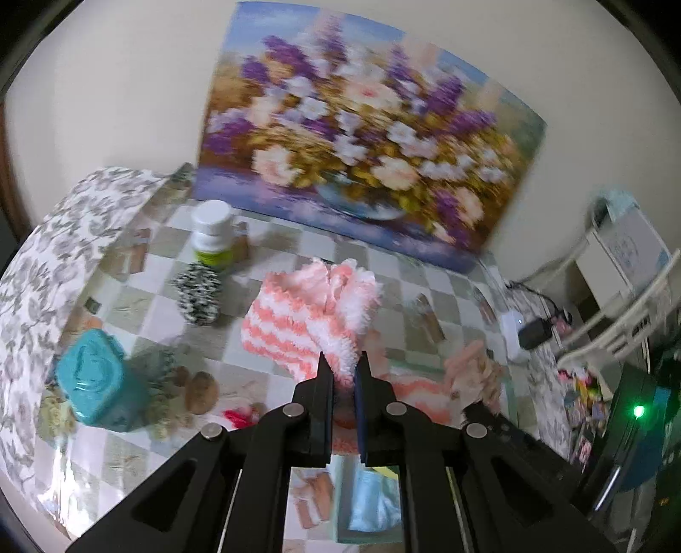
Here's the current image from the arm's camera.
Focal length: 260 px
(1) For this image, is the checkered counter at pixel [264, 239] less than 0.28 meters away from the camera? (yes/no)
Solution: no
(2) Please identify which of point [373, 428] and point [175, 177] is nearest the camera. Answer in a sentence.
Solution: It's point [373, 428].
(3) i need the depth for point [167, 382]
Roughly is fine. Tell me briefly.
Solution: 0.24 meters or so.
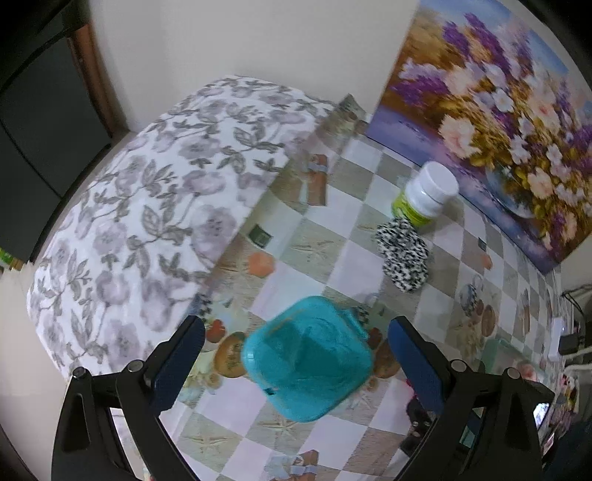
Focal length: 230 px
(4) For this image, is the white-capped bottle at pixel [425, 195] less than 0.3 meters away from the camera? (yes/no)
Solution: yes
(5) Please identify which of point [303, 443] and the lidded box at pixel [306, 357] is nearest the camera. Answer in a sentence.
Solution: It's the lidded box at pixel [306, 357].
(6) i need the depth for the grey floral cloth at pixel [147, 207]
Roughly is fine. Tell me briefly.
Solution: 0.27 meters or so.
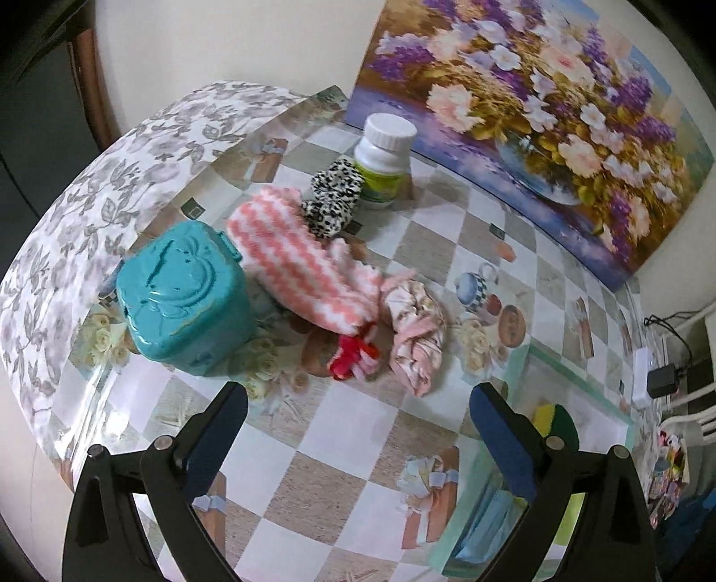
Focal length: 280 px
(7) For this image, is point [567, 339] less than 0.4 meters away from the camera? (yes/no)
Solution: yes
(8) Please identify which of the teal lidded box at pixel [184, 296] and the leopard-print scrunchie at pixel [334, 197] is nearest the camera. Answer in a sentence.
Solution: It's the teal lidded box.
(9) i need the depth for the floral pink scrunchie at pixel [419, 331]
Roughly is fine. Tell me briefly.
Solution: 0.21 meters or so.
